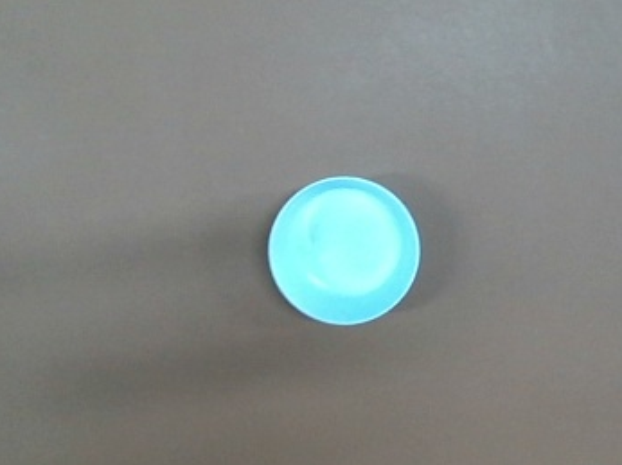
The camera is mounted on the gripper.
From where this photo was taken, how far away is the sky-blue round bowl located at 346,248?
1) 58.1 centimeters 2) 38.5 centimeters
1
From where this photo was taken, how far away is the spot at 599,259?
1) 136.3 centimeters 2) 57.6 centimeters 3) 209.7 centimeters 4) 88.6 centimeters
2
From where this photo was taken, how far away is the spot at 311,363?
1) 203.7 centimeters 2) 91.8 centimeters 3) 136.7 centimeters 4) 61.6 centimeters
4
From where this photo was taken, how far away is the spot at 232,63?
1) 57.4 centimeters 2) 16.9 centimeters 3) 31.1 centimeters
1
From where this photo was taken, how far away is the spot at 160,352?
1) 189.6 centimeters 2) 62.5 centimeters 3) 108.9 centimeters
2
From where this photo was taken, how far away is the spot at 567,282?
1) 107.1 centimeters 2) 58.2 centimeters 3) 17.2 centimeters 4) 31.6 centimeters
2
